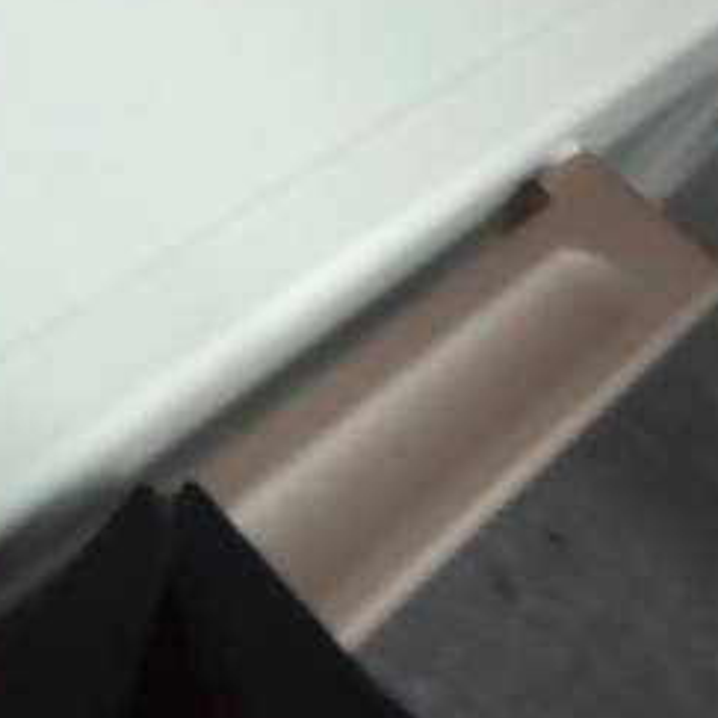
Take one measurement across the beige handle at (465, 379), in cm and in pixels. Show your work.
Real size ≈ 2.3 cm
Endpoints: (402, 308), (543, 468)
Size in pixels = √((543 − 402)² + (468 − 308)²) = 213 px
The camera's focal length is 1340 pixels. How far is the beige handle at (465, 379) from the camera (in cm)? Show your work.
Distance from the camera = focal length × real size ÷ size in pixels = 1340 × 2.3 ÷ 213 = 14.5 cm
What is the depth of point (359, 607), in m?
0.132
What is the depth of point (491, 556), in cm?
36.8
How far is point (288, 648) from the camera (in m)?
0.088
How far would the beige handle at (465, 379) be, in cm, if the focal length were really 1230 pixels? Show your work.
Distance from the camera = focal length × real size ÷ size in pixels = 1230 × 2.3 ÷ 213 = 13.3 cm
